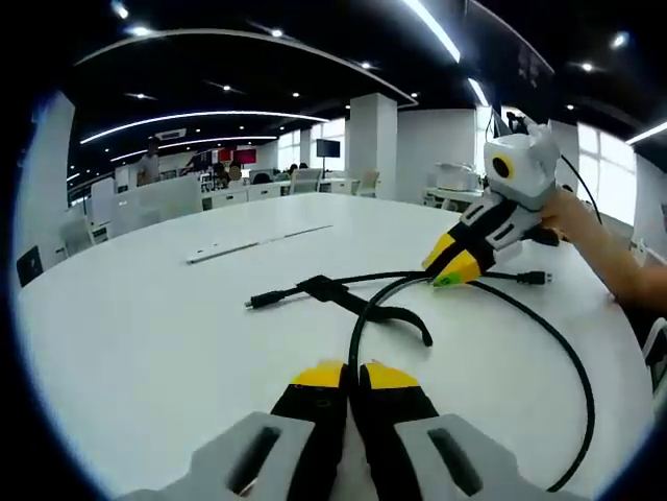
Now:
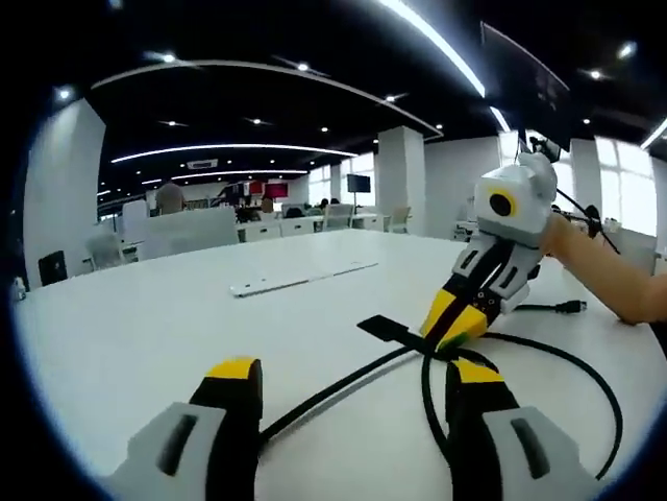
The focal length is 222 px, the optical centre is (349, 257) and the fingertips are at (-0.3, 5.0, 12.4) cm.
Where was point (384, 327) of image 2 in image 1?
[323, 286]
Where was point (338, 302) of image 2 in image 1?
[284, 263]
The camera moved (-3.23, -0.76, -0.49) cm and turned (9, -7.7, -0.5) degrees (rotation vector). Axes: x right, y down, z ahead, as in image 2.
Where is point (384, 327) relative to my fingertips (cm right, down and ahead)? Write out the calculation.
Match in image 1: (323, 286)
Lens distortion: small
Without the rotation = (323, 286) rotated by (-9, 7.7, 0.5) degrees = (352, 322)
Disparity in x = 352 - 384 = -32 px
Pixels from centre = 352 - 349 = 3 px
Depth = (focal length * move right - pixels from centre * move ahead) / disparity = (222 * (-3.23) - 3 * (-0.49)) / (-32) = (-717.06 - (-1.47)) / (-32) = -715.59 / (-32) = 22.4 cm
Right of the camera: about 3.6 cm
Down from the camera: about 7.3 cm
From the fingertips = (right, down, depth) - fingertips = (3.6, 7.3, 22.4) - (-0.3, 5.0, 12.4) = (3.9, 2.3, 10.0) cm
Is that point where the fingertips would close? no
